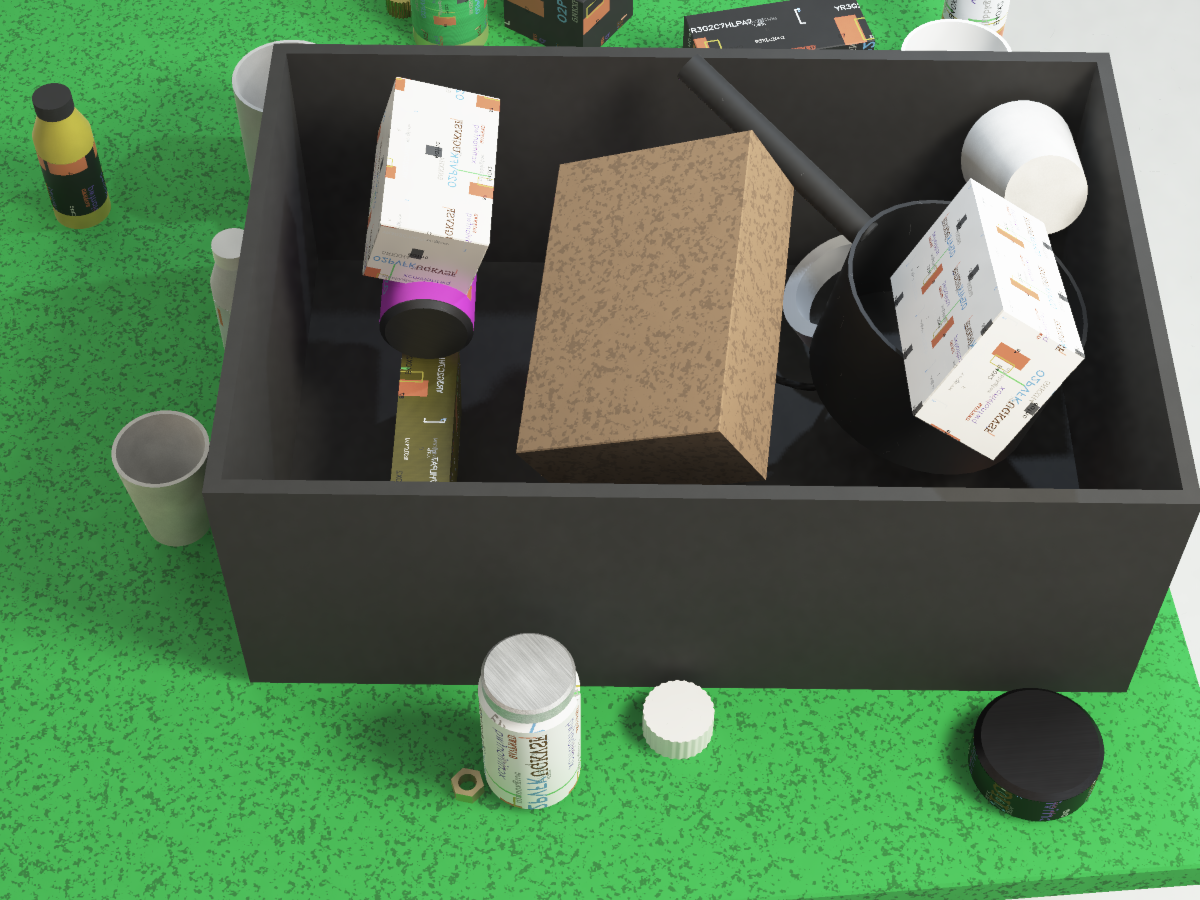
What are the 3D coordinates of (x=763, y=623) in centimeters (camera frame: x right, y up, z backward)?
(10.7, -11.3, -133.7)

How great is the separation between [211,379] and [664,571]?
45.5cm

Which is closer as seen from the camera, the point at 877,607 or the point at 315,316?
the point at 877,607

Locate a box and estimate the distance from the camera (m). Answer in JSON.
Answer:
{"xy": [432, 185], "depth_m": 1.385}

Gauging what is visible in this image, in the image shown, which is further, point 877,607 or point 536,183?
point 536,183

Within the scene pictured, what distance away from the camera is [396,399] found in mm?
1551

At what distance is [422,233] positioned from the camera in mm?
1366

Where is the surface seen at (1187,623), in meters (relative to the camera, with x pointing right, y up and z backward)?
(0.645, -0.190, -2.248)

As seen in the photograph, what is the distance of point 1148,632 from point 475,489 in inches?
18.02

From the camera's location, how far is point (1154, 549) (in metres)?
1.265

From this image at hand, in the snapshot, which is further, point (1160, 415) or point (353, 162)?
point (353, 162)

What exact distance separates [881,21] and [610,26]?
24.2 centimetres

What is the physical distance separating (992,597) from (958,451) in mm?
119

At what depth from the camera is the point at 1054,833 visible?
1.337 meters

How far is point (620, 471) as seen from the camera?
1.334 meters

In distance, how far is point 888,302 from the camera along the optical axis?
148.6 cm

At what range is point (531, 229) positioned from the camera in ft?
5.272

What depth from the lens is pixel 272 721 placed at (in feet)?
4.543

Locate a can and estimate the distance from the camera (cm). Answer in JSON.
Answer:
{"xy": [1035, 754], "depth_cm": 133.2}
